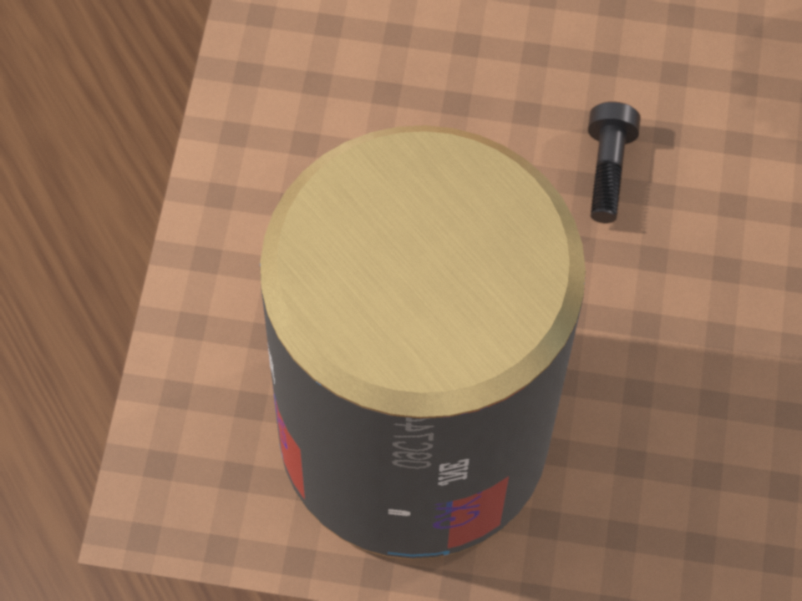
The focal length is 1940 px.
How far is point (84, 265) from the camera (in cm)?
128.7
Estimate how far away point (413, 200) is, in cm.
44.4
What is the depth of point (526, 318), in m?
0.432
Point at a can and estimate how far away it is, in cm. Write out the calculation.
Pixel: (418, 335)
Edges: (270, 359), (576, 323)
Size in the image = sqrt((576 - 270)^2 + (359 - 323)^2) = 308 px
True size ≈ 7.3 cm
Depth = focal length * true size / size in the image = 1940 * 7.3 / 308 = 46.0 cm
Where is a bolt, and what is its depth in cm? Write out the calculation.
Pixel: (612, 140)
Edges: (601, 223), (616, 102)
Size in the image = sqrt((616 - 601)^2 + (223 - 102)^2) = 122 px
True size ≈ 3.7 cm
Depth = focal length * true size / size in the image = 1940 * 3.7 / 122 = 58.8 cm
